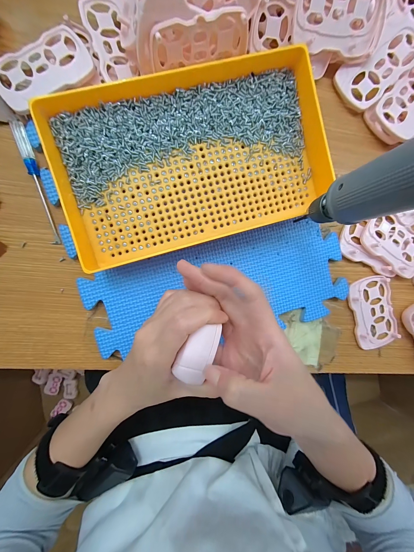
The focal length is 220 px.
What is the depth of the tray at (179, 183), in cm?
21.6
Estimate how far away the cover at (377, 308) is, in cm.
27.8
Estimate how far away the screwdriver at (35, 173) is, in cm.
22.2
